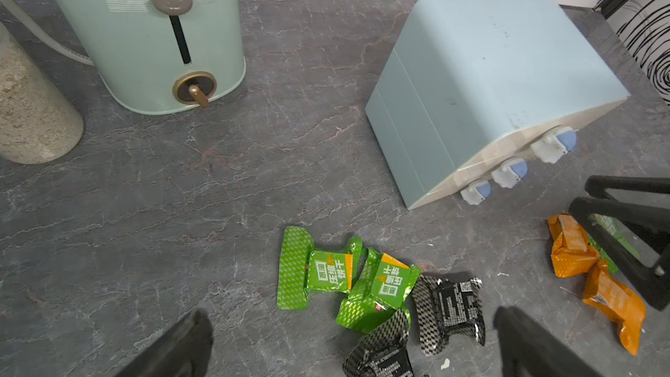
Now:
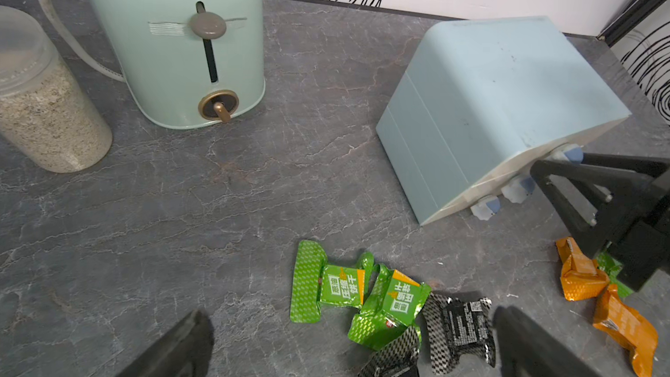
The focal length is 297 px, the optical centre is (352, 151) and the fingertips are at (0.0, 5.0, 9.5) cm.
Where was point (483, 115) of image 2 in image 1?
[471, 95]
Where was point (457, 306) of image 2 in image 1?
[446, 287]
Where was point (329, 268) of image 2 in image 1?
[316, 254]
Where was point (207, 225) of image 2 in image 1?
[188, 214]
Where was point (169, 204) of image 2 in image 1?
[147, 193]
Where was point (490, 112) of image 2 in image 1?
[479, 91]
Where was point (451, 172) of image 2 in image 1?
[438, 155]
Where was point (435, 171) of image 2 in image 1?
[422, 153]
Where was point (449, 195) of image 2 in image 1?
[436, 179]
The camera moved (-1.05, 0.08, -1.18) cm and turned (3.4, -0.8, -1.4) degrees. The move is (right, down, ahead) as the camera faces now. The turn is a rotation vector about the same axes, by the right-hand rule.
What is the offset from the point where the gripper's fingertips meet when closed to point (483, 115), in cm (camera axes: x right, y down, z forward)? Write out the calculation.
In image 1: (471, 95)
Lens distortion: small
Corrected for the turn = (471, 95) rotated by (-3.4, 0.8, 1.4) degrees = (476, 116)
Parallax in x = 476 - 483 = -7 px, too small to triangulate
Depth: about 23.6 cm
Right of the camera: about 10.4 cm
Down from the camera: about -2.7 cm
From the fingertips = (right, down, depth) - fingertips = (10.4, -2.7, 23.6) - (0.0, 5.0, 9.5) = (10.4, -7.7, 14.1) cm
If I closed now, would that point be between the fingertips? no
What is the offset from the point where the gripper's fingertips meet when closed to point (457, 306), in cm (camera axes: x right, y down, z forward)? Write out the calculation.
In image 1: (446, 287)
Lens distortion: small
Corrected for the turn = (446, 287) rotated by (-3.4, 0.8, 1.4) degrees = (450, 312)
Parallax in x = 450 - 457 = -7 px, too small to triangulate
Depth: about 30.0 cm
Right of the camera: about 10.6 cm
Down from the camera: about 14.6 cm
From the fingertips = (right, down, depth) - fingertips = (10.6, 14.6, 30.0) - (0.0, 5.0, 9.5) = (10.6, 9.6, 20.5) cm
If I closed now, would that point be between the fingertips? no
